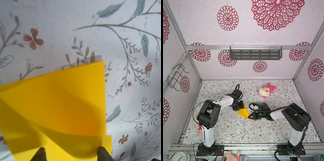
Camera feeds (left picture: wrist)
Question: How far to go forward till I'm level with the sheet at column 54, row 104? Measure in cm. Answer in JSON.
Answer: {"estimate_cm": 1.7}

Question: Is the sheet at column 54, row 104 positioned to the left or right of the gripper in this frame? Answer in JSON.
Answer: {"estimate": "left"}

